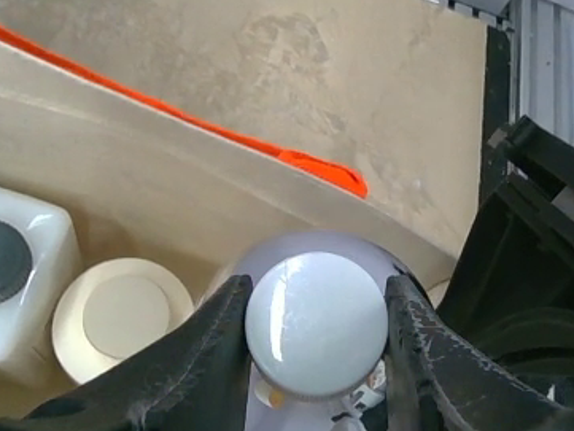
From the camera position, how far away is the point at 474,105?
1.939ft

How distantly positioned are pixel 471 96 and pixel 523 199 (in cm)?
41.7

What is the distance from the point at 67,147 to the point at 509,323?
0.700 ft

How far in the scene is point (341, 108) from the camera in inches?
21.68

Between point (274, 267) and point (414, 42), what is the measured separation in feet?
1.713

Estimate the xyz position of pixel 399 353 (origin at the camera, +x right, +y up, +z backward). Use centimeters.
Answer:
(2.0, -2.4, -10.8)

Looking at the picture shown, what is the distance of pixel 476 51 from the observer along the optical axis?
61.6 centimetres

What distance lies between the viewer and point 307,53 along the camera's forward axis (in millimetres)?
562

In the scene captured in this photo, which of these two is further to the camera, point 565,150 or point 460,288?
point 460,288

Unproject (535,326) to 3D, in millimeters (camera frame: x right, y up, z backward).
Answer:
(76, -34, -183)

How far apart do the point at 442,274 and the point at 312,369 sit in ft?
0.479

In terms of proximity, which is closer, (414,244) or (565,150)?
(565,150)

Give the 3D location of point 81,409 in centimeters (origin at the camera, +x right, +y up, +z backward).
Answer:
(-2.4, -2.3, -7.6)

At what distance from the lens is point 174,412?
8.0 cm

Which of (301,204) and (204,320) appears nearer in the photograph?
(204,320)

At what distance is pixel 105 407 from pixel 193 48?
1.611 ft

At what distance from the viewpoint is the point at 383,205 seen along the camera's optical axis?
52.8cm

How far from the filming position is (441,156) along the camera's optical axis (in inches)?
22.06

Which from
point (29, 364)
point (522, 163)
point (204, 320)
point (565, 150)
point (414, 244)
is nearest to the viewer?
point (204, 320)

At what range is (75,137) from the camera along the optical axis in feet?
0.958

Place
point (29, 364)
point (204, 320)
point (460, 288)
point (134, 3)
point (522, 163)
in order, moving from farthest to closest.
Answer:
point (134, 3), point (29, 364), point (460, 288), point (522, 163), point (204, 320)

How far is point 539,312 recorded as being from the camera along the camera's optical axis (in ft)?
0.587

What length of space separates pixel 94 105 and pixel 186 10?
30.6 cm
